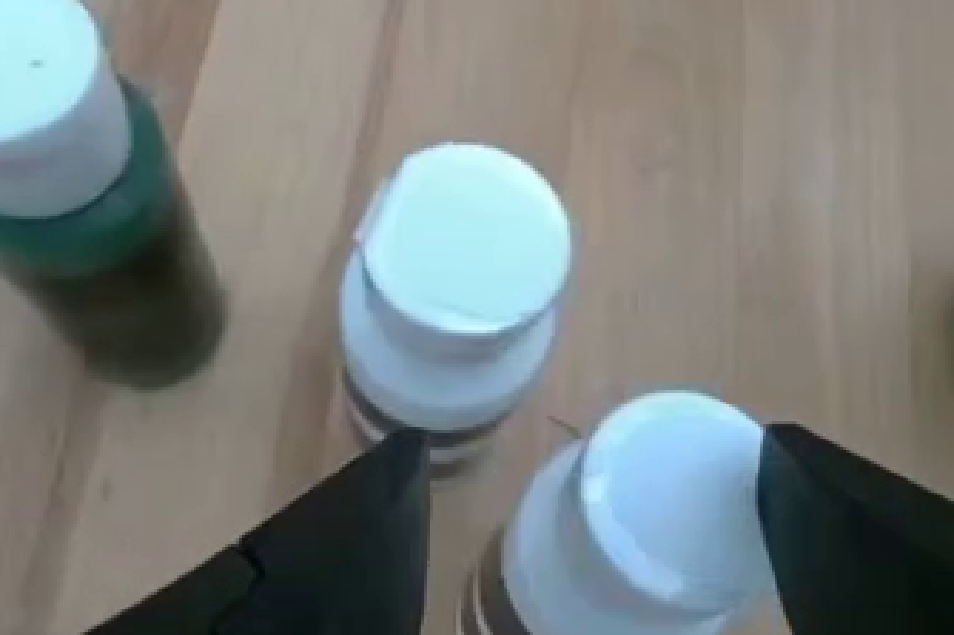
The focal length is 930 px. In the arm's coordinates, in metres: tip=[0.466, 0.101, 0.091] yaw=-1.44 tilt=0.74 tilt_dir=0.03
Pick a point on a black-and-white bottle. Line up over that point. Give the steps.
Black-and-white bottle: at (619, 536)
Where the gripper would land: (595, 466)
Error right in the picture ~ 0.001 m
Error up in the picture ~ -0.010 m
Picture right, in the arm's axes = (cos(yaw), sin(yaw)) = (cos(-1.44), sin(-1.44)) = (0.130, -0.991)
Picture up, in the arm's axes = (-sin(yaw), cos(yaw)) = (0.991, 0.130)
Move = error right * picture right + error up * picture up = 0.001 * (0.130, -0.991) + (-0.010) * (0.991, 0.130) = (-0.010, -0.002) m
New position = tip + move = (0.466, 0.101) + (-0.010, -0.002) = (0.456, 0.099) m
Distance to move = sqrt((-0.010)**2 + (-0.002)**2) = 0.010 m
Lined up before the move (within 0.02 m)? 0.010 < 0.02, so yes
